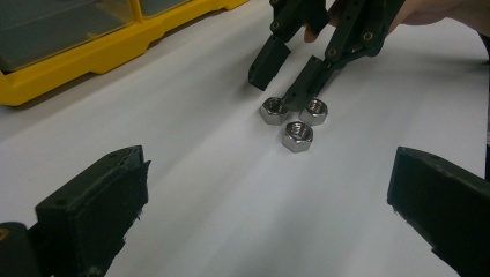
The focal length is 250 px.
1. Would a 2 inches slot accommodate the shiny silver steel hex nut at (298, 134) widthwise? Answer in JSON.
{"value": true}
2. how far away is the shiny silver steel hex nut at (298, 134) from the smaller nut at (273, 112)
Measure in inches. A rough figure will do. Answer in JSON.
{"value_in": 1}
